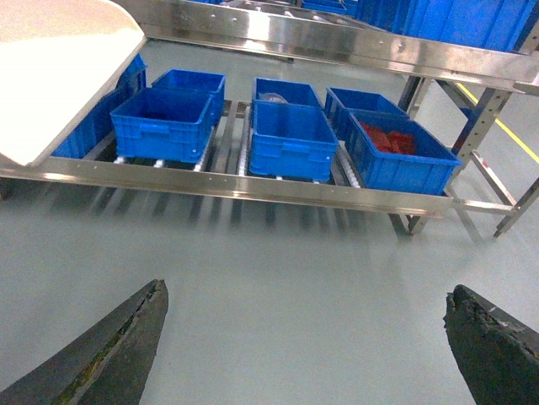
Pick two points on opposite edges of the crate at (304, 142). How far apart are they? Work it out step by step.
True size ~ 31.1 cm
Endpoints: (253, 137), (337, 146)
Size in pixels = sqrt((337 - 253)**2 + (146 - 137)**2) = 84 px
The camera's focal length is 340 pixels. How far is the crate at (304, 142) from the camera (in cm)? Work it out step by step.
Distance = focal length * true size / size in pixels = 340 * 31.1 / 84 = 125.9 cm
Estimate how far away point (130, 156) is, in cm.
130.9
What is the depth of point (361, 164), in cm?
140.7
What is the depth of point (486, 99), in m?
1.23
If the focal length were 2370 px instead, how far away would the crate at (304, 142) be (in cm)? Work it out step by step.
Distance = focal length * true size / size in pixels = 2370 * 31.1 / 84 = 877.5 cm
